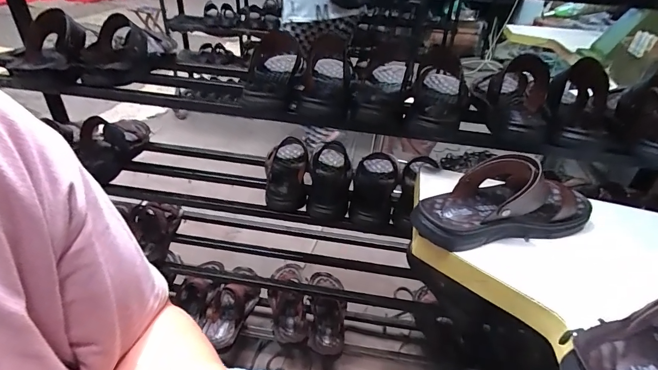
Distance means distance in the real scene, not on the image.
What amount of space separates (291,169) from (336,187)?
126mm

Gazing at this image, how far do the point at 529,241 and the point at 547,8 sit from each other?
1155 mm

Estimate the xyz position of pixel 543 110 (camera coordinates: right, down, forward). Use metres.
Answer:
(0.379, -0.132, 0.641)

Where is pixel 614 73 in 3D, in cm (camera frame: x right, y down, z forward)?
(94.1, -36.7, 119.6)

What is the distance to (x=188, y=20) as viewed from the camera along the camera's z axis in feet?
6.335

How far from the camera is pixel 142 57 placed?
2.417 ft

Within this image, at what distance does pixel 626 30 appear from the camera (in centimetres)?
128.0

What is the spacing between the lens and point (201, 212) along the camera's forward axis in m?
1.086

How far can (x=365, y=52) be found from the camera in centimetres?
239.6

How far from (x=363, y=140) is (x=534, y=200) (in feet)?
4.654

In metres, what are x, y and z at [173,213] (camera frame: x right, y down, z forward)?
(-0.441, 0.081, 1.030)

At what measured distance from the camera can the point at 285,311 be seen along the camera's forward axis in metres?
1.041

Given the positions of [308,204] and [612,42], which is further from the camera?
[612,42]

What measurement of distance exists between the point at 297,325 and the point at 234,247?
0.291 meters

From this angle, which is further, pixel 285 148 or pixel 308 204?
pixel 285 148

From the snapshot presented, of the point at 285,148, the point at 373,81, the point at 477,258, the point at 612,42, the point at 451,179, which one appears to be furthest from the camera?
the point at 612,42

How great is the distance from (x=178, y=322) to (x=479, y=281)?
1.139 feet

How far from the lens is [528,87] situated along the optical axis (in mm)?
724

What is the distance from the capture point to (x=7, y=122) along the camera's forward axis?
20.3 centimetres

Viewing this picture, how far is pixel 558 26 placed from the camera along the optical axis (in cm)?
160.4

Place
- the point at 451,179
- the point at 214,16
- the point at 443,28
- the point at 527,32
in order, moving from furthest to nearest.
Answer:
1. the point at 443,28
2. the point at 214,16
3. the point at 527,32
4. the point at 451,179

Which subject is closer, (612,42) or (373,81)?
(373,81)

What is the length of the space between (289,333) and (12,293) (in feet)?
2.898
